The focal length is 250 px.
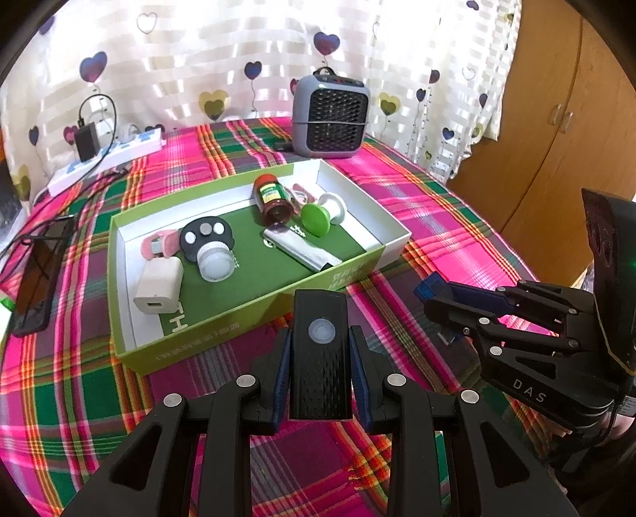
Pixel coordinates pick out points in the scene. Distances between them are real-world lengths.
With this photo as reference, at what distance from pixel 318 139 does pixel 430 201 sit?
18.4 centimetres

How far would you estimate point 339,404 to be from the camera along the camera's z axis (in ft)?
0.310

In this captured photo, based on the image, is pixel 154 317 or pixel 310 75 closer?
pixel 154 317

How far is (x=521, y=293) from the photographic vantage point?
12.9cm

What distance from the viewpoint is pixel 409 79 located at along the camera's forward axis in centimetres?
50.8

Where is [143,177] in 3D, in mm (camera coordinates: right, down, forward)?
(-249, -133, 267)

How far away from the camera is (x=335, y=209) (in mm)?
223

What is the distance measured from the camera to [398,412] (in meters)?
0.066

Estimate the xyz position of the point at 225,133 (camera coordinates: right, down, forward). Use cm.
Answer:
(-17.3, -25.9, 39.0)

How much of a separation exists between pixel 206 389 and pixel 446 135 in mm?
977

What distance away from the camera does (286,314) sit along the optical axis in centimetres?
17.2

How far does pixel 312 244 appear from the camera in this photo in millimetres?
208

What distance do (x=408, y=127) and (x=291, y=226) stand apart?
0.660m

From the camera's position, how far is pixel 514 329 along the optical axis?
10.0 centimetres

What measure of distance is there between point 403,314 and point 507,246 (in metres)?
0.256

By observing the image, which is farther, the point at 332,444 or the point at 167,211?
the point at 167,211

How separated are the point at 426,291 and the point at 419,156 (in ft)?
2.874

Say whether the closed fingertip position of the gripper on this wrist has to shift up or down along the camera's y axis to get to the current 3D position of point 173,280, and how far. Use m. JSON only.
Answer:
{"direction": "up", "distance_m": 0.028}

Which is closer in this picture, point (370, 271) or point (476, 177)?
point (370, 271)

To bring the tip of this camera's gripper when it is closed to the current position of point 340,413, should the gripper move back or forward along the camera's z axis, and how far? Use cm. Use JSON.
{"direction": "back", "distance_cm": 3.8}

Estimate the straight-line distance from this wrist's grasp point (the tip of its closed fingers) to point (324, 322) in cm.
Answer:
2.0

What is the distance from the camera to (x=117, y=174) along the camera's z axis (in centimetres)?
27.0

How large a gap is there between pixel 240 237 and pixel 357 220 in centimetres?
12.3

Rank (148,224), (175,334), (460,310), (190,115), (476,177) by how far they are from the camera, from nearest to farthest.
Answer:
(175,334) → (460,310) → (148,224) → (190,115) → (476,177)

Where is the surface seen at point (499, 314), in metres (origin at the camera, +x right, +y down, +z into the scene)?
(0.130, 0.031, 0.138)

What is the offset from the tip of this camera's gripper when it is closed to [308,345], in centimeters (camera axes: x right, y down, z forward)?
(-0.4, -0.1, -2.4)

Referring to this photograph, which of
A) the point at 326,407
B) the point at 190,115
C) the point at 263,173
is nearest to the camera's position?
the point at 326,407
